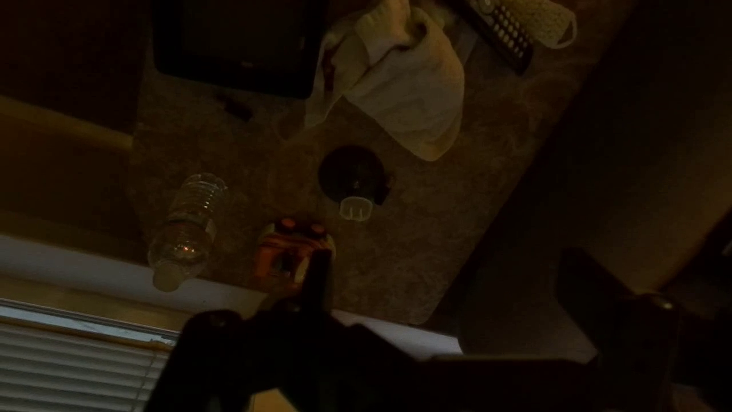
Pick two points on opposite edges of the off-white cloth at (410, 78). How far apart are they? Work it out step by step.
Actual span ≈ 17.5 cm
Opposite edges: (320, 53), (463, 93)
Span in the image = √((463 − 320)² + (93 − 53)²) = 148 px
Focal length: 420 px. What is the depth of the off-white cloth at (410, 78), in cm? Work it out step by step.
Distance = focal length × actual span / span in the image = 420 × 17.5 / 148 = 49.7 cm
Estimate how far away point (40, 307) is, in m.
0.661
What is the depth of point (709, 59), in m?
0.458
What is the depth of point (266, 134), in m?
0.562
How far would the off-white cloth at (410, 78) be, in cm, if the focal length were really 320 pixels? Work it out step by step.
Distance = focal length × actual span / span in the image = 320 × 17.5 / 148 = 37.8 cm
